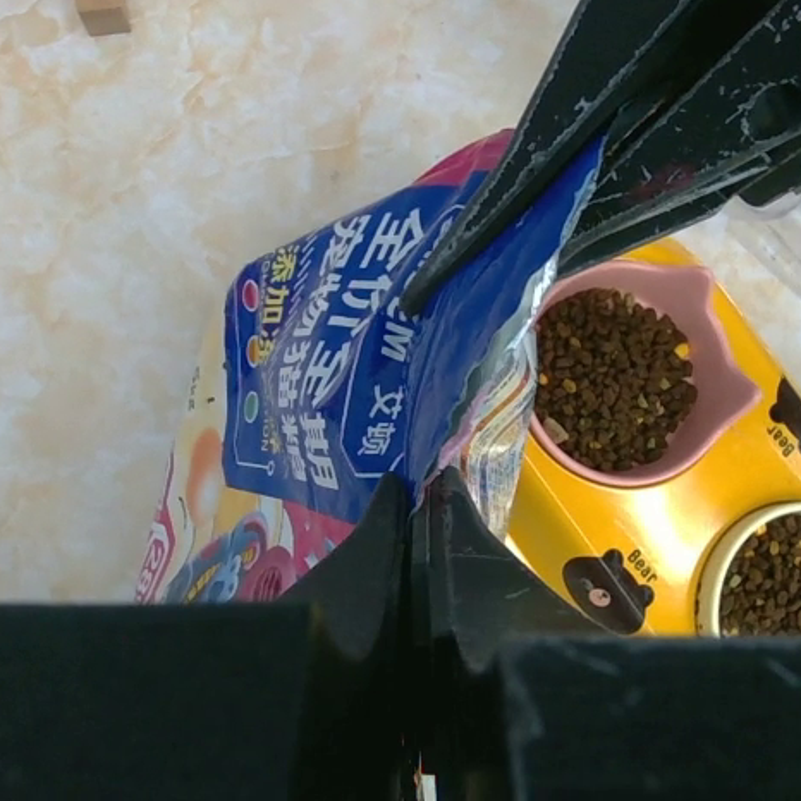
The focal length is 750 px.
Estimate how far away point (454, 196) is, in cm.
17.5
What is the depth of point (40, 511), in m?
0.409
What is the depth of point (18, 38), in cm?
44.4
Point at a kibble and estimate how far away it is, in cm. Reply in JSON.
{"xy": [616, 389], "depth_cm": 42.1}
